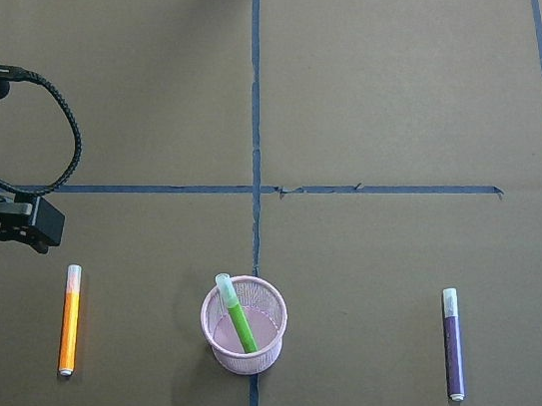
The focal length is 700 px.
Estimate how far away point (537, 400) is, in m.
0.81
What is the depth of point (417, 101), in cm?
94.7
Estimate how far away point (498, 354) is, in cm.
82.4
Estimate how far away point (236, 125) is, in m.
0.93
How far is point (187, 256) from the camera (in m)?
0.86
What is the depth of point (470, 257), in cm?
86.5
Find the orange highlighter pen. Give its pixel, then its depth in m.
(67, 359), 0.809 m
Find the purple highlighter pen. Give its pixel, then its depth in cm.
(450, 301), 84.0 cm
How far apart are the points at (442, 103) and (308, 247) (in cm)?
28.2
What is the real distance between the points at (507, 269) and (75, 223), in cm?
54.2
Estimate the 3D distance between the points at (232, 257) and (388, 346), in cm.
21.9
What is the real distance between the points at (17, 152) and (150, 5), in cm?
28.7
